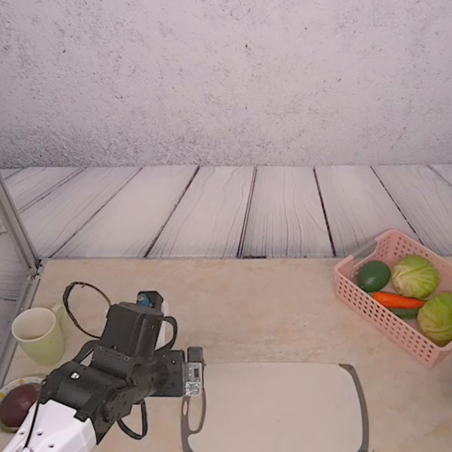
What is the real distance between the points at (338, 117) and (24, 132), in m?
0.619
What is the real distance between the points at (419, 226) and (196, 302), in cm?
55.1
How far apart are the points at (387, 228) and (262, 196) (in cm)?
30.6
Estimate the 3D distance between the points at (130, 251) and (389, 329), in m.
0.643
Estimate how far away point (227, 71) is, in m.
0.933
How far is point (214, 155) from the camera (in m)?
1.061
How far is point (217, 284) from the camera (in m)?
1.199
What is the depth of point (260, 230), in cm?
120.4
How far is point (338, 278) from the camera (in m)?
1.106
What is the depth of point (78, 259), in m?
1.259
